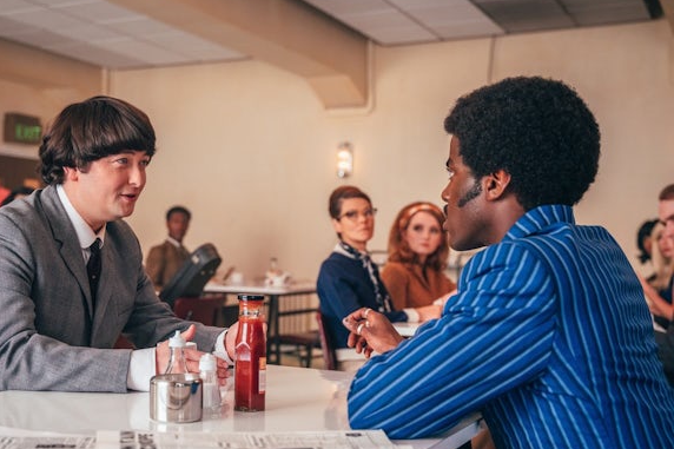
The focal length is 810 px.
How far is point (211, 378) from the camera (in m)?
1.354
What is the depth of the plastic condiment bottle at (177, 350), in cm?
141.1
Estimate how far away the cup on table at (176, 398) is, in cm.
129.7
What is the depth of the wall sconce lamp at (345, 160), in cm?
807.0
